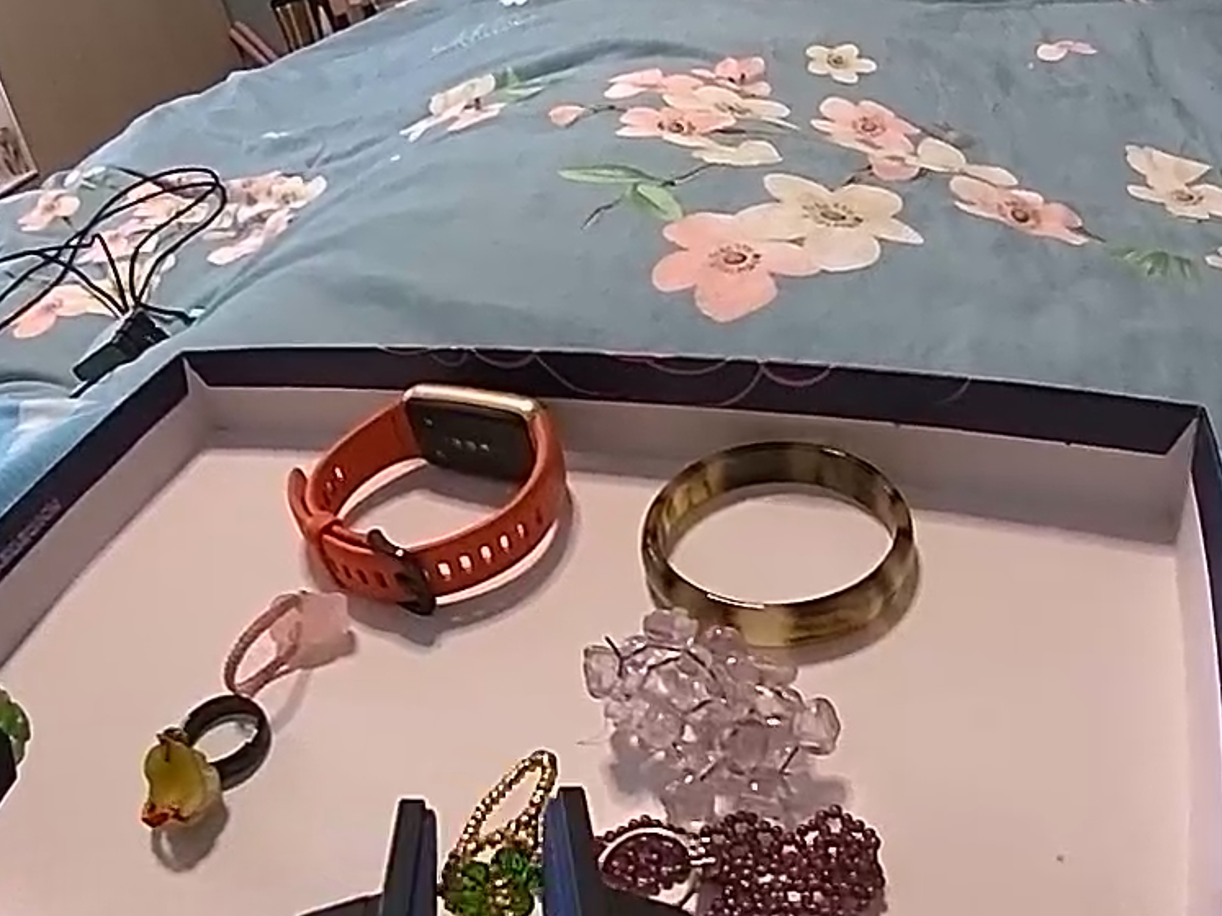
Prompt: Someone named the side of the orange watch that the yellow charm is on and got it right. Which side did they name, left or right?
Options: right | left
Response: left

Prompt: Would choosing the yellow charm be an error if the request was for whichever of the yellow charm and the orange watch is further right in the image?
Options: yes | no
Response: yes

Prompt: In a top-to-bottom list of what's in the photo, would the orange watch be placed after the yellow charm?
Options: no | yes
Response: no

